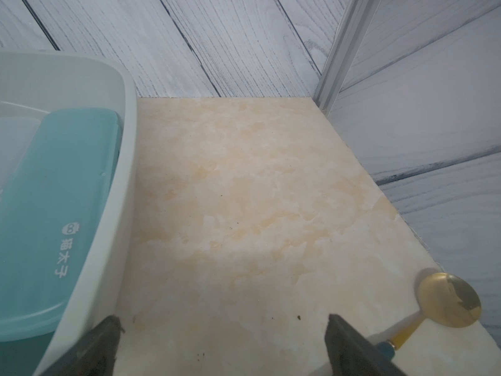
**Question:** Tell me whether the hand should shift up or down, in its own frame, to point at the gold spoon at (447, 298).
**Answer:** down

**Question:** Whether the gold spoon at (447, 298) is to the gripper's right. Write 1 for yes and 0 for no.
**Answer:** 1

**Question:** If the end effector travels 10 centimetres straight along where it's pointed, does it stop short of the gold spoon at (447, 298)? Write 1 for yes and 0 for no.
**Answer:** 0

